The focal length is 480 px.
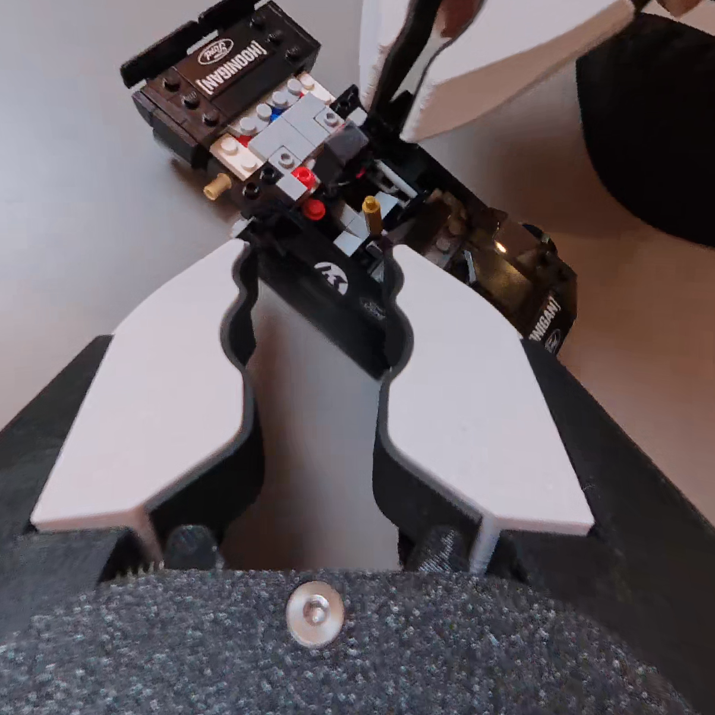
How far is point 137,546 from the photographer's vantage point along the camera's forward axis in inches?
2.55

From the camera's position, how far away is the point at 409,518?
78 mm

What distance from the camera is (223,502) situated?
74 mm

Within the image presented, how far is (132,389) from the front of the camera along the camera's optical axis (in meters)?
0.079

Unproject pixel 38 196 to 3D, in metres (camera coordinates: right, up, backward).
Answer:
(-0.100, 0.051, -0.136)

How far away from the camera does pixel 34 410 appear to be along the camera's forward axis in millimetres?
74

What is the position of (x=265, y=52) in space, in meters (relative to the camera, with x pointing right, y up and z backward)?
(-0.031, 0.102, -0.142)

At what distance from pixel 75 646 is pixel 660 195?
26.1 centimetres

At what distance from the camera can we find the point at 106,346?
8.6 centimetres

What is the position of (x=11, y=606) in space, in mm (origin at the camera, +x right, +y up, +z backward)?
(-38, -26, -55)

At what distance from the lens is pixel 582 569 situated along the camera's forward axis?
64 mm

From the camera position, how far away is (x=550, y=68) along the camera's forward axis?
9.8cm

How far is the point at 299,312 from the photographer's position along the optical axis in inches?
6.38

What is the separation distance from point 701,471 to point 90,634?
233 mm
